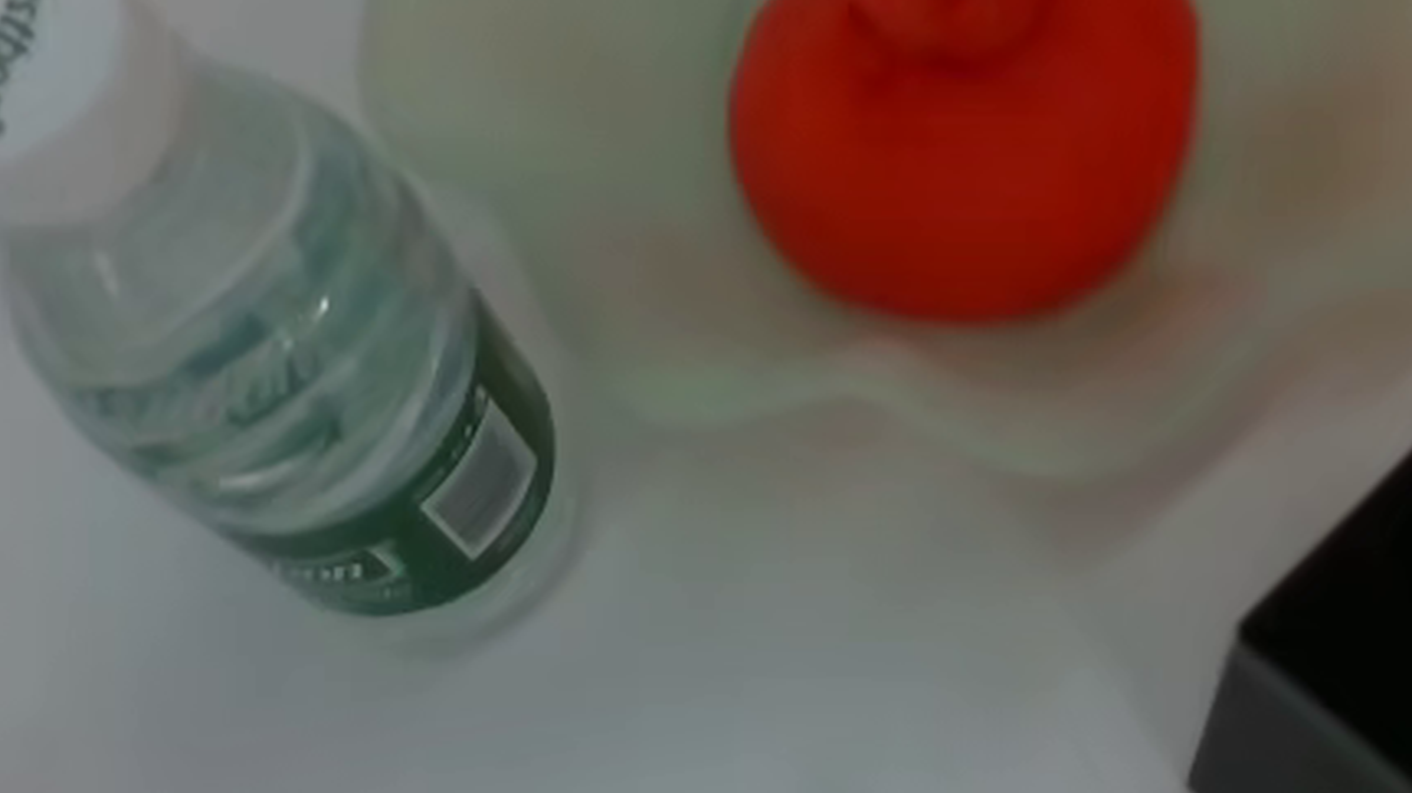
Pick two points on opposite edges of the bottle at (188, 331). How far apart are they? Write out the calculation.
Real size ~ 5.4 cm
Edges: (86, 434), (369, 151)
Apparent size = sqrt((369 - 86)**2 + (434 - 151)**2) = 400 px
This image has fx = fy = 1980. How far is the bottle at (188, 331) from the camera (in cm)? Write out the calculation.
Distance from the camera = focal length * real size / apparent size = 1980 * 5.4 / 400 = 26.7 cm
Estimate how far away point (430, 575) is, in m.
0.329
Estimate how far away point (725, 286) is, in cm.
38.1
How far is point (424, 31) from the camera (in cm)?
36.3
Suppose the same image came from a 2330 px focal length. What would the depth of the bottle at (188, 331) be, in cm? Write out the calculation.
Distance from the camera = focal length * real size / apparent size = 2330 * 5.4 / 400 = 31.5 cm
